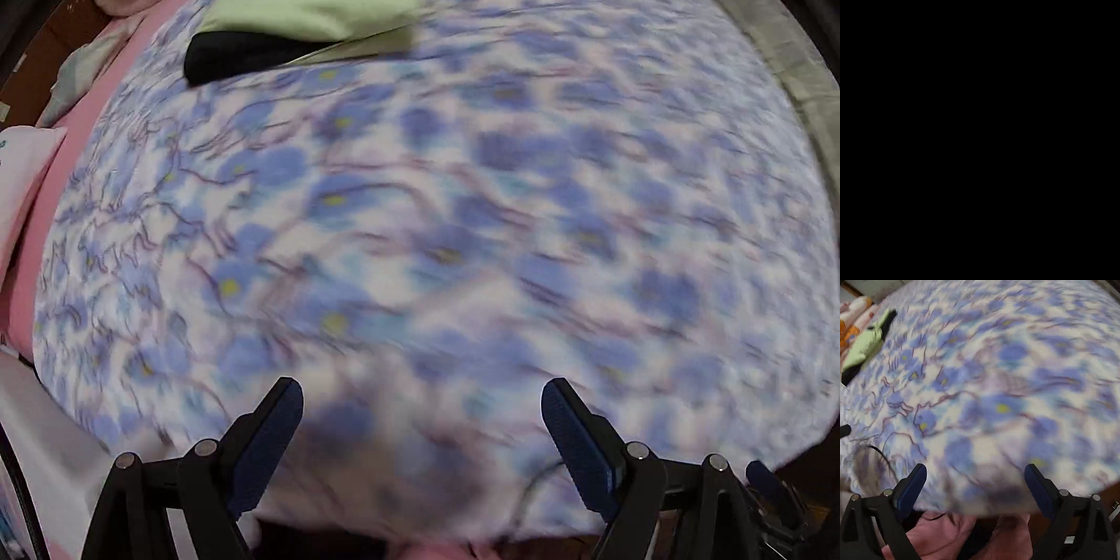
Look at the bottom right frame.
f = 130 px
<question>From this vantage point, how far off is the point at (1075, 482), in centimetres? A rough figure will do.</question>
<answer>12 cm</answer>
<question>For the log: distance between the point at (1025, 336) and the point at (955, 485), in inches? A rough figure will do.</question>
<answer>9 in</answer>
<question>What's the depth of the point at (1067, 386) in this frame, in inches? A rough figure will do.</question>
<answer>5 in</answer>
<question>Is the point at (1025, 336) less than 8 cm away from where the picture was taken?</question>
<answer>No</answer>
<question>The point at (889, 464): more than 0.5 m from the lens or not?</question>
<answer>No</answer>
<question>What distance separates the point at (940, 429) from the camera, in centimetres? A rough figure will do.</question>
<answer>17 cm</answer>
